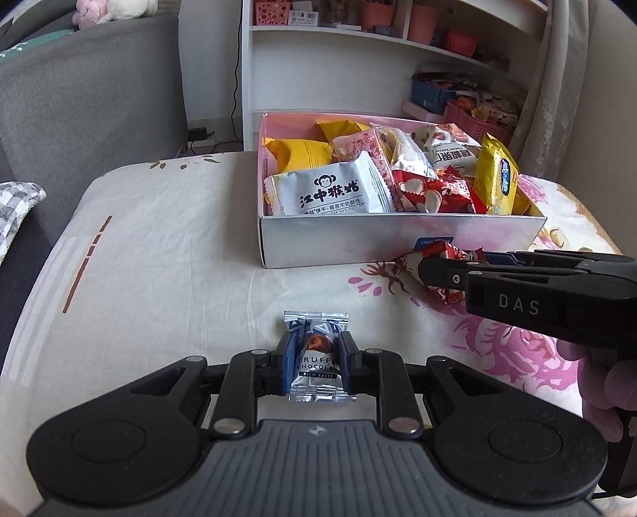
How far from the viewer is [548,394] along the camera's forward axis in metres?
0.144

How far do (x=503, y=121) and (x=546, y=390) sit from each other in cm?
90.8

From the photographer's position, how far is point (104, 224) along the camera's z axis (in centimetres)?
22.1

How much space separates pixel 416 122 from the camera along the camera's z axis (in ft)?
1.051

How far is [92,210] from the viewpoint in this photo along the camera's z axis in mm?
234

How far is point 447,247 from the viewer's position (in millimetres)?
189

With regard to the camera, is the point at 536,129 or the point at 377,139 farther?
the point at 536,129

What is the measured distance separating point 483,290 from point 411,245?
0.096 metres

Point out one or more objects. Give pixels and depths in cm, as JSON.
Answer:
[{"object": "silver truffle chocolate packet", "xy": [317, 354], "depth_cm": 13.5}, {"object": "floral cloth", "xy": [159, 258], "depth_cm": 20.2}, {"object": "white monkey-logo packet", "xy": [331, 192], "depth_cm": 19.6}]

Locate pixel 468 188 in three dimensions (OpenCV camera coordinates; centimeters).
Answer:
(12.1, -6.5, 20.6)

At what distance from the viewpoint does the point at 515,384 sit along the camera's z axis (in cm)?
15.3

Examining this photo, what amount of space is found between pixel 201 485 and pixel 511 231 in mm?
262

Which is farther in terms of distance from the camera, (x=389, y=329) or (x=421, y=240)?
(x=421, y=240)

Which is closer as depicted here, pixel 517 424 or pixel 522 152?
pixel 517 424

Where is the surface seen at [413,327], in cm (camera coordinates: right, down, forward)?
(6.3, 3.7, 18.2)

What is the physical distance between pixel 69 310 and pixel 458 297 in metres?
0.284

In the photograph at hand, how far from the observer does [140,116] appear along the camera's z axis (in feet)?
1.715

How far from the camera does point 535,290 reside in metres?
0.089
